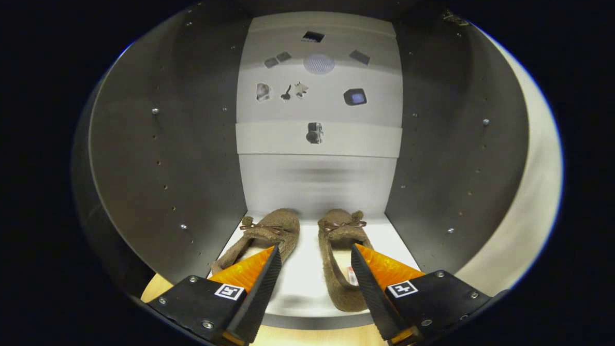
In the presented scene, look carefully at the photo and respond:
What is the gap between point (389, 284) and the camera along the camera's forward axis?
7.0 cm

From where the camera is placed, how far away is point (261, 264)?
10.5 centimetres

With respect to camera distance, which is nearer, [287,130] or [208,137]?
[208,137]

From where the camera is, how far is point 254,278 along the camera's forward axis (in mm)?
84

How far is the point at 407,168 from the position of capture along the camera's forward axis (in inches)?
10.96

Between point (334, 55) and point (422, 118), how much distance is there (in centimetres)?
21.4

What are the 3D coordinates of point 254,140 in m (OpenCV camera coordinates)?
(-0.102, -0.074, 0.314)

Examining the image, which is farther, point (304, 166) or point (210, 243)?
point (304, 166)

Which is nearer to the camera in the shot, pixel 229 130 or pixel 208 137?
pixel 208 137

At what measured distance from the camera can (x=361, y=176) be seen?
1.097 ft

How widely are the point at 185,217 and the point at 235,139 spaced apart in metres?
0.201

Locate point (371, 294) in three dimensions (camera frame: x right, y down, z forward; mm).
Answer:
(37, 82, 69)

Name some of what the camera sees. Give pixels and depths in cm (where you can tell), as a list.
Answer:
- shoe cabinet (309, 275): 20.4 cm
- pale curved panel (526, 202)

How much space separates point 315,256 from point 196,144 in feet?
0.855

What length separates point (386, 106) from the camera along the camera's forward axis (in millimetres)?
282

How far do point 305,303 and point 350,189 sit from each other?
26.4 cm

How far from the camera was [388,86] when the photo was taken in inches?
10.52

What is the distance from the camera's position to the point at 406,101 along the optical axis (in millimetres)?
261
